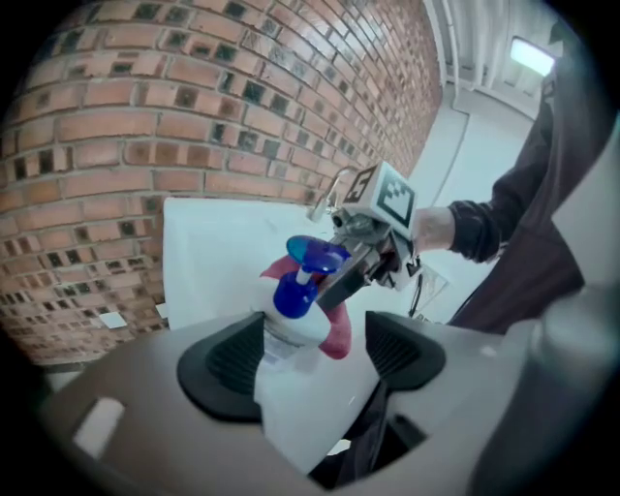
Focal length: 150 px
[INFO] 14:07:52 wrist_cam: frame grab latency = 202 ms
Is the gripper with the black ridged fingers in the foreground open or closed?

It is open, with a clear gap between its two black fingers.

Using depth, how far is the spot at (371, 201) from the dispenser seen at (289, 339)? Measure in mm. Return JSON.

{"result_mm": 137}

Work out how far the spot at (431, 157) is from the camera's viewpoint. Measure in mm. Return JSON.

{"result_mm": 1183}

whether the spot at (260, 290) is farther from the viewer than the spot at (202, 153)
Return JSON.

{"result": false}

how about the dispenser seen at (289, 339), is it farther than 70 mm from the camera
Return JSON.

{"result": true}

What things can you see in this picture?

There is a bottle with a blue pump top, a pink cloth-like item, a white surface, a brick wall, a ceiling light, a person's arm and a second gripper device.

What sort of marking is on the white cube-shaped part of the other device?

Black-and-white square marker patterns

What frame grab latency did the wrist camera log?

The log gives a frame grab latency of 202 ms.

